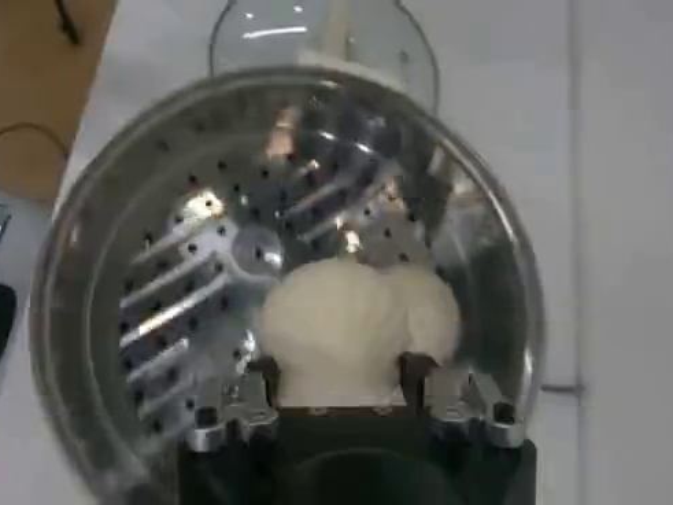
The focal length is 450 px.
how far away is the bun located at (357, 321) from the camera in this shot 0.205 metres
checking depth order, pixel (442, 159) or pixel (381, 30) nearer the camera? pixel (442, 159)
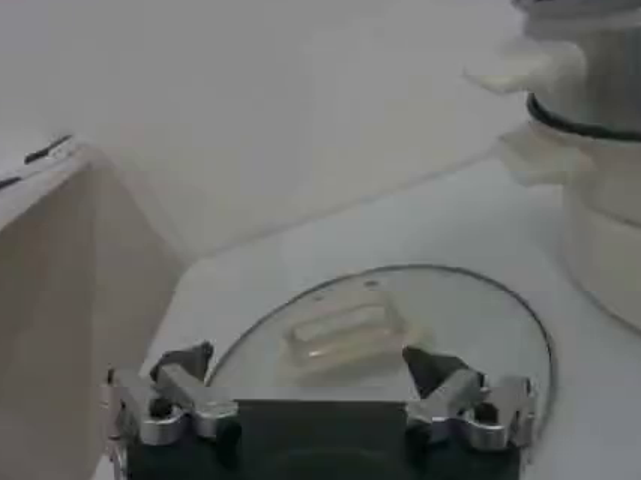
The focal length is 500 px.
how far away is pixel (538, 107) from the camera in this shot 0.340 metres
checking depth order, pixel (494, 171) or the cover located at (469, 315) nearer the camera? the cover located at (469, 315)
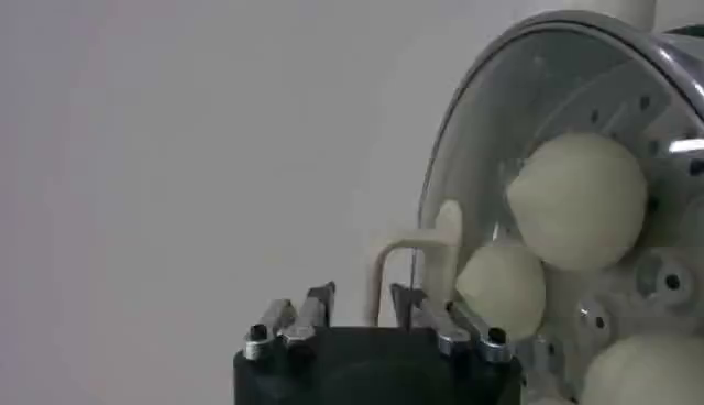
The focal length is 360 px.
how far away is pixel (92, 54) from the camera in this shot 0.482 metres
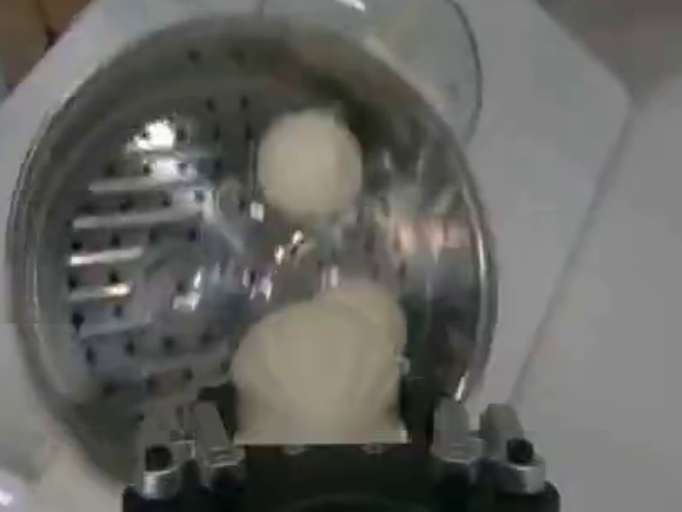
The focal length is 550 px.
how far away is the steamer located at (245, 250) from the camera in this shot 0.377 metres
